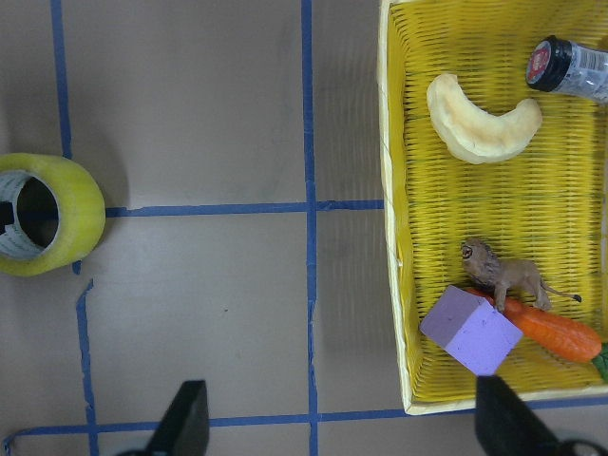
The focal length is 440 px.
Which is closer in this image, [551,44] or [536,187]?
[551,44]

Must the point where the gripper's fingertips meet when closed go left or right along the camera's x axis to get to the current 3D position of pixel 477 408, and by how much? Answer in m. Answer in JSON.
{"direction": "right", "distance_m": 0.044}

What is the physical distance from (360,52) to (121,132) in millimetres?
251

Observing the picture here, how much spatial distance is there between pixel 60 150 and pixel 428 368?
43.2cm

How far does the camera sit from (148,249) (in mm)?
456

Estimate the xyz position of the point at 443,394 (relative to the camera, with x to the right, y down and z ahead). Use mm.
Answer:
(132, 159, 424)

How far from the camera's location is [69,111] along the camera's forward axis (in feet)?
1.423

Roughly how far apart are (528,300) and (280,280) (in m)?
0.262

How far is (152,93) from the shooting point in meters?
0.435

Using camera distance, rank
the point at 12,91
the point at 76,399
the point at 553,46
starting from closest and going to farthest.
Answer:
1. the point at 553,46
2. the point at 12,91
3. the point at 76,399

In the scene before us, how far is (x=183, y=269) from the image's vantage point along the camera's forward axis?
1.509 feet

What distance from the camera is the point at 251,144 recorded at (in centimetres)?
44.6

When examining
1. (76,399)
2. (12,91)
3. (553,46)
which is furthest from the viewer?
(76,399)

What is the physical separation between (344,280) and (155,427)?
0.262 m

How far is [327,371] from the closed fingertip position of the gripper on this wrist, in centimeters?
33.7

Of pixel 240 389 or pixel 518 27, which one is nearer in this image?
pixel 518 27

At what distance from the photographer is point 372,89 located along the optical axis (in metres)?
0.445

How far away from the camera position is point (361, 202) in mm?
460

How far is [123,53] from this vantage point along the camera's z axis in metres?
0.428

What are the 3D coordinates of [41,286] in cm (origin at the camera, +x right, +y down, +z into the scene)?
(-27.3, 5.9, 45.6)

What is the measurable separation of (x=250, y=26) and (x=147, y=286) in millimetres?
283

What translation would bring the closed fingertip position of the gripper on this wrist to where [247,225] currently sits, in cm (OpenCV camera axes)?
(-7.2, -6.2, 29.6)

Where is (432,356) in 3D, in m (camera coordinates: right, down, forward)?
(0.134, 0.134, 0.465)

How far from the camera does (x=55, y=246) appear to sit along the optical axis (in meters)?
0.387

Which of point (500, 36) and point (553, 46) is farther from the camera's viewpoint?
point (500, 36)

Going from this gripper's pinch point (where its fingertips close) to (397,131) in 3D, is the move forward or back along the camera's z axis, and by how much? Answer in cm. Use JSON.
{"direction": "forward", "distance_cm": 25.5}

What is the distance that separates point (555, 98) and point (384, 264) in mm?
242
